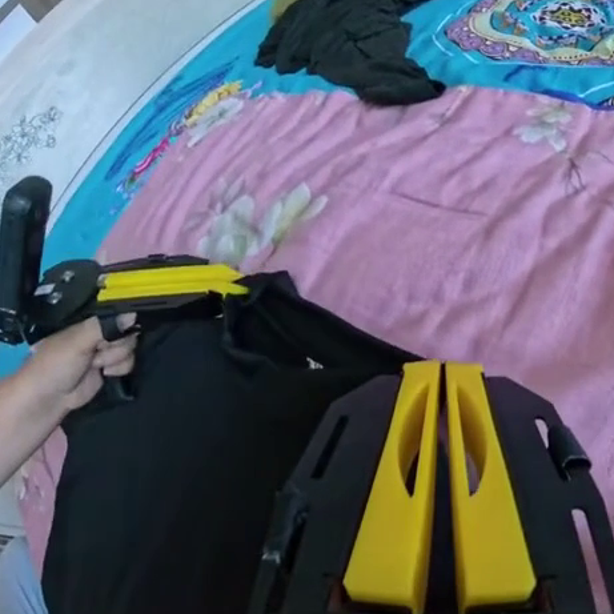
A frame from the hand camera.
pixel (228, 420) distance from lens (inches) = 10
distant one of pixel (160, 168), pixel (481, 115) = pixel (160, 168)
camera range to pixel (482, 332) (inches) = 7
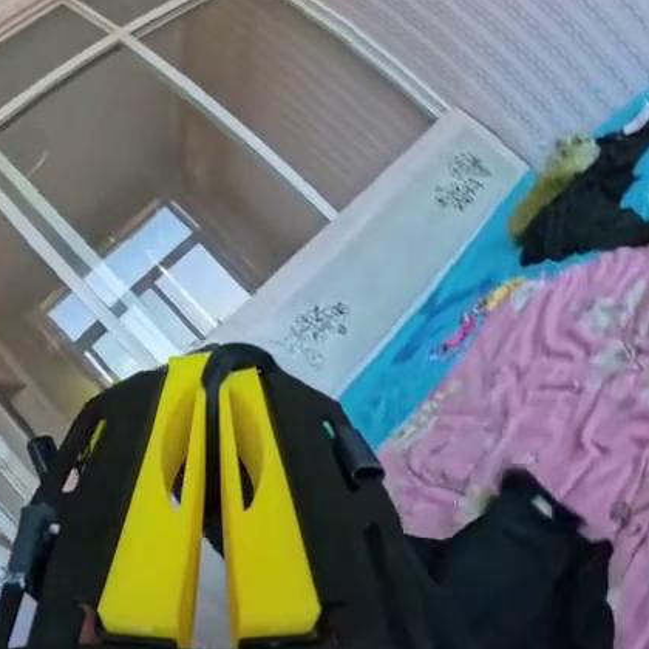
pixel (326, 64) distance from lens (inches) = 83
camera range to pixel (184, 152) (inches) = 74
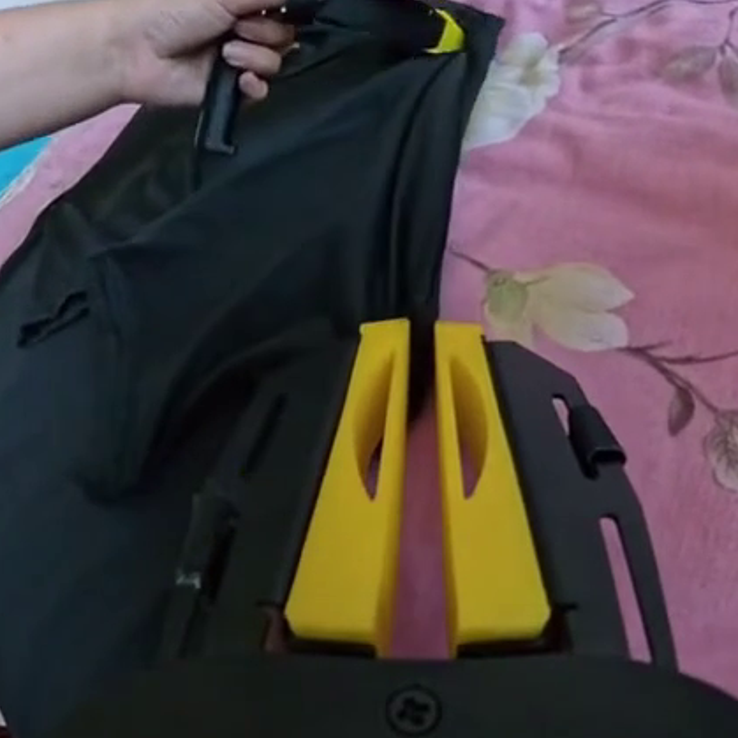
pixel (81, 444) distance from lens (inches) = 9
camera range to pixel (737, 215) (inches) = 6
